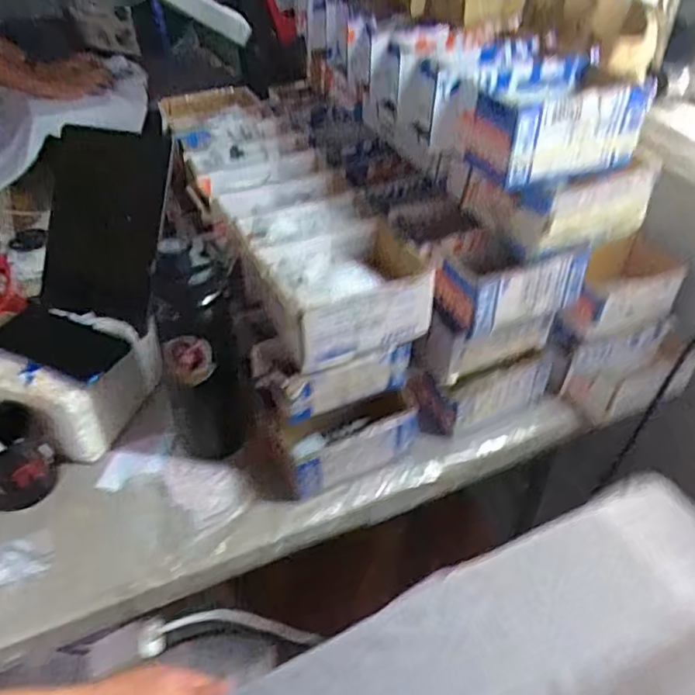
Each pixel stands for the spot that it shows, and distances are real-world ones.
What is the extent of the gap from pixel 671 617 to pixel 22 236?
1.36 meters

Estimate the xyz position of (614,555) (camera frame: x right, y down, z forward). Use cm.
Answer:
(22.3, 17.4, 50.6)

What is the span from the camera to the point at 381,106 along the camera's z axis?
80.7 centimetres

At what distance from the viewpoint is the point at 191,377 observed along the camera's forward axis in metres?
0.68

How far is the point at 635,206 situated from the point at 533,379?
0.813ft

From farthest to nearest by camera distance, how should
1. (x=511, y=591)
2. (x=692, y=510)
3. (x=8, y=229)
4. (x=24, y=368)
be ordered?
(x=8, y=229) > (x=24, y=368) > (x=692, y=510) > (x=511, y=591)

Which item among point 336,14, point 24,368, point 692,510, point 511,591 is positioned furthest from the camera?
point 336,14

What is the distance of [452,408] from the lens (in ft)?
2.50

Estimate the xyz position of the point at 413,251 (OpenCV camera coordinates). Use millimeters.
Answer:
(73, -107, 676)

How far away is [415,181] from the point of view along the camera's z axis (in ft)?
2.59

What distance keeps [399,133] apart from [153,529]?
1.814ft

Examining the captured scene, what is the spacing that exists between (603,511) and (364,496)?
0.27 meters

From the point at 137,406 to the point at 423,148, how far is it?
0.47 metres

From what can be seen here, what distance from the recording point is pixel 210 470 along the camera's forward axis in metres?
0.75

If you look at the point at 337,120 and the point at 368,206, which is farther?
the point at 337,120

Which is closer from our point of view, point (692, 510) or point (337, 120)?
point (692, 510)

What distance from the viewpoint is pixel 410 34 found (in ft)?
2.33

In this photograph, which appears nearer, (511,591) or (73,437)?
(511,591)

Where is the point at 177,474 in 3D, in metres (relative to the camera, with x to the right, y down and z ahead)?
(-0.208, 0.155, 0.741)

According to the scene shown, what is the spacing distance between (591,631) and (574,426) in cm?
38.2

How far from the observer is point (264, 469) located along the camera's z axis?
28.37 inches

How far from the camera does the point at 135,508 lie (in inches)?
27.85

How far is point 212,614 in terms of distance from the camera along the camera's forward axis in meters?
0.73
